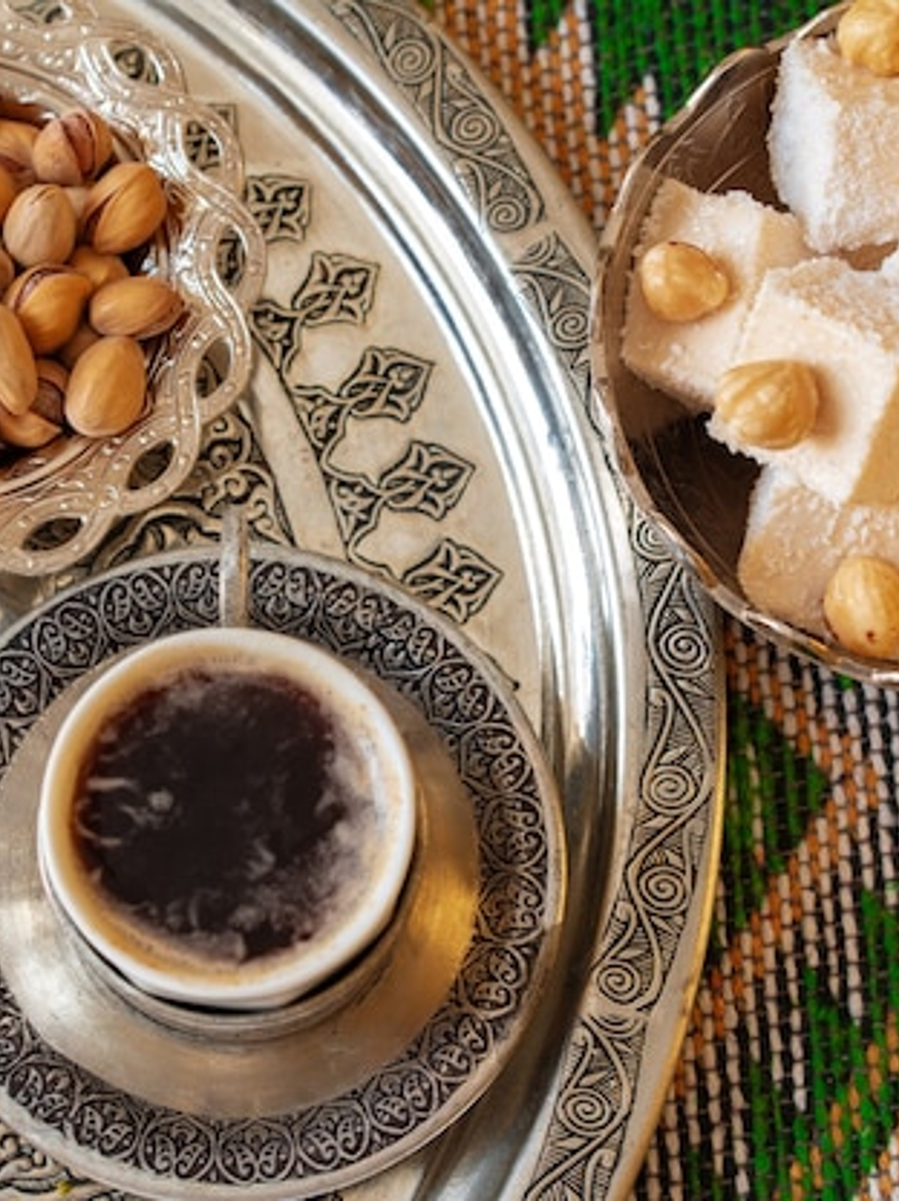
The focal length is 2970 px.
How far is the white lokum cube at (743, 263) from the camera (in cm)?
50.8
